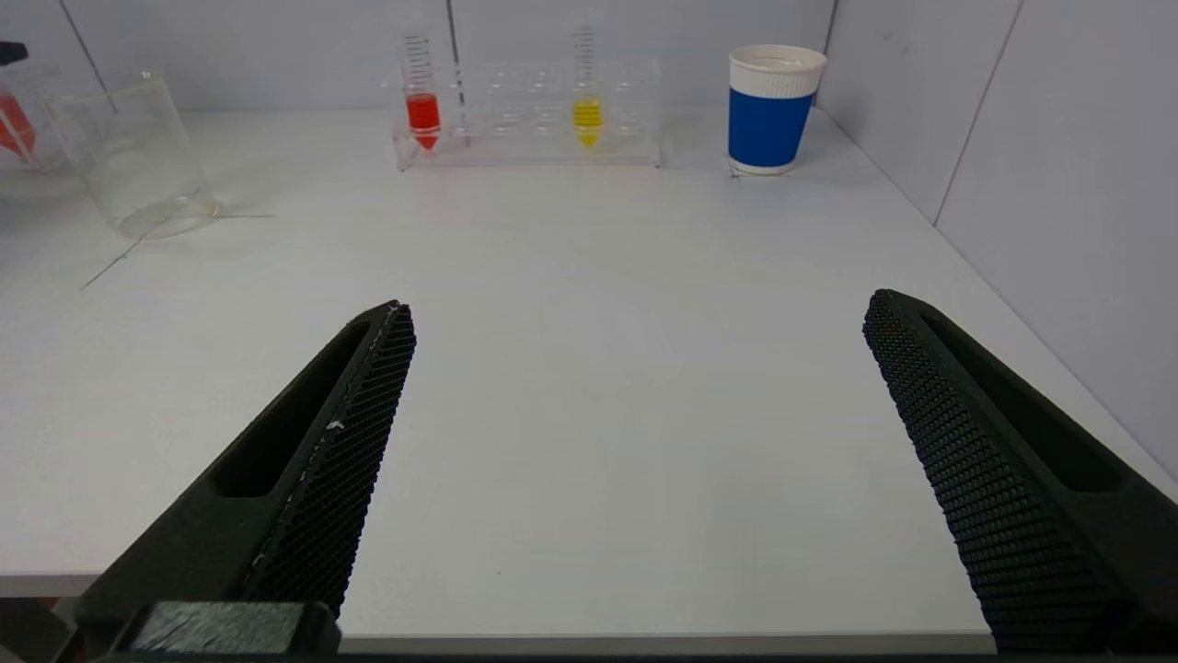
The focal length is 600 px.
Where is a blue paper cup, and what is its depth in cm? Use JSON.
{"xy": [775, 72], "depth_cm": 45.5}
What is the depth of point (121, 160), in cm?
40.2
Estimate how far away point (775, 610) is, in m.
0.215
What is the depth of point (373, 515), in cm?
24.7
